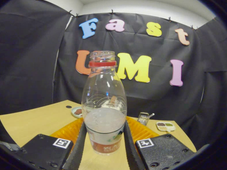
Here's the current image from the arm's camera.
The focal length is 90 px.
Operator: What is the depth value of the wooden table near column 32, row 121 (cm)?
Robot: 39.2
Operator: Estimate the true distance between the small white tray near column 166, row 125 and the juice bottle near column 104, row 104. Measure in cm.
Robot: 71.8
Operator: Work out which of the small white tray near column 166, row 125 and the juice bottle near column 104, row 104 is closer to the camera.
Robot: juice bottle
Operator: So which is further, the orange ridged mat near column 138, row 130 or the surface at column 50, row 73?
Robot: surface at column 50, row 73
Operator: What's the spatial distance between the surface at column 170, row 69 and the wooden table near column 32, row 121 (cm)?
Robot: 123.3
